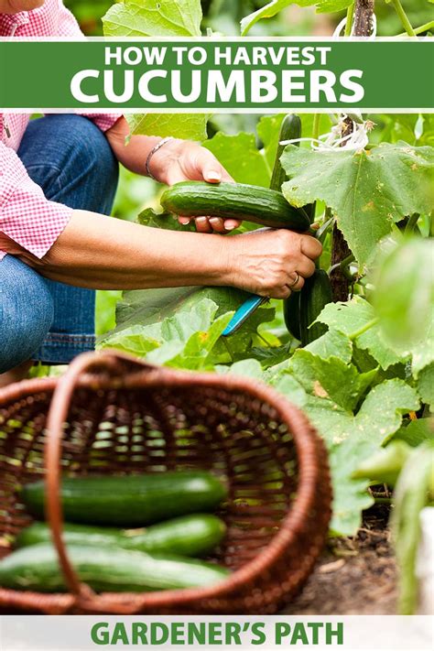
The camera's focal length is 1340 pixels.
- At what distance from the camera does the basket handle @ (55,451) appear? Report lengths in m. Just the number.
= 1.20
